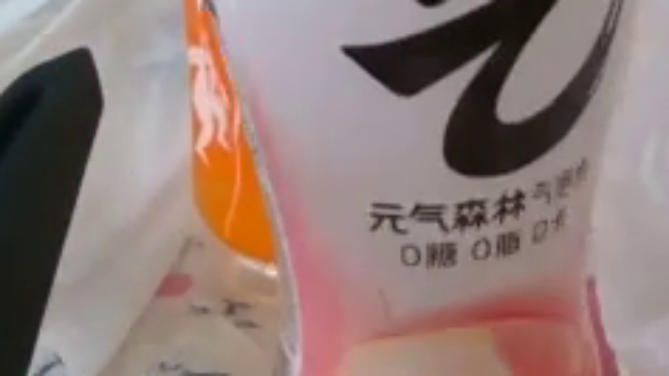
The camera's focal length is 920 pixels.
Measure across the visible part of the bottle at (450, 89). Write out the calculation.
Actual size ≈ 5.3 cm
Endpoints: (241, 89), (613, 89)
Apparent size = 613 − 241 = 372 px
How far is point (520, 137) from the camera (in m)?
0.123
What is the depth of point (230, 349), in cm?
25.3
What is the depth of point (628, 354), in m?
0.212
